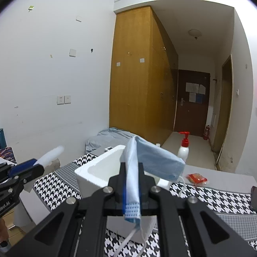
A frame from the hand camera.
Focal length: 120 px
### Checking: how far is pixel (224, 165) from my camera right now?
135.4 centimeters, roughly.

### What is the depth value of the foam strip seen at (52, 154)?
Around 17.0 centimeters.

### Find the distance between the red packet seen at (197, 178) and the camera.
I'd say 39.6 centimeters.

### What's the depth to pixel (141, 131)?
160.8 centimeters from the camera.

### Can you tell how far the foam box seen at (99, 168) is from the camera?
Close to 26.9 centimeters.

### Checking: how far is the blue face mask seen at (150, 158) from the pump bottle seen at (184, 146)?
Close to 31.8 centimeters.

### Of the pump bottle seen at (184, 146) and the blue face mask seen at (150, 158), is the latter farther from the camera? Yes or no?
no

